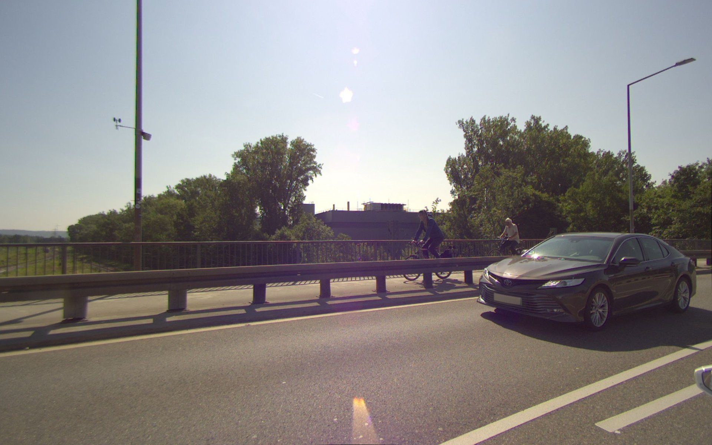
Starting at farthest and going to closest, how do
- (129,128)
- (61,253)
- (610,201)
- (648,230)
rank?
(610,201)
(648,230)
(129,128)
(61,253)

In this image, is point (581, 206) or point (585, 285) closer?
point (585, 285)

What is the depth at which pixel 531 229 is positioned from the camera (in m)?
51.0

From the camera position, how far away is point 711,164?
35.1 m

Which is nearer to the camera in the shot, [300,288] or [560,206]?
[300,288]

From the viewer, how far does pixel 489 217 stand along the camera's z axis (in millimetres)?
50538

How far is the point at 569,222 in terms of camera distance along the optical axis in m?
48.4

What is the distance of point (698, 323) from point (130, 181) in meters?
11.1

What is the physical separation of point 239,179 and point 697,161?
73726 millimetres

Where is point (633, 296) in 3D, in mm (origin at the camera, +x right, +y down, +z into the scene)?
(4681, 1163, 6208)

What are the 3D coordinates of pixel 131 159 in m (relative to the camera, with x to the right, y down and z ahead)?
(-5.07, -1.41, 8.14)

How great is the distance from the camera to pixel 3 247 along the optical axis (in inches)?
267

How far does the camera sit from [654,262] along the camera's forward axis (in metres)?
6.19

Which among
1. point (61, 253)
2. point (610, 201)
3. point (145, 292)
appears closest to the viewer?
point (145, 292)

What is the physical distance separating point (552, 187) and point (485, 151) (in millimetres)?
14660

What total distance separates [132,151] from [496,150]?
70.9m

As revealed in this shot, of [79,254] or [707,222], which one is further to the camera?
[707,222]

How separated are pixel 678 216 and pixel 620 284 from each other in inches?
1412

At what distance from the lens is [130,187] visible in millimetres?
8092

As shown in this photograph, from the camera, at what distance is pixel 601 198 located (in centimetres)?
5030

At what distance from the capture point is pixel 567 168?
2652 inches

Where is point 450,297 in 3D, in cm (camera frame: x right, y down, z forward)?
(198, 149, 785)

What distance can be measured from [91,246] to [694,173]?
4835 centimetres
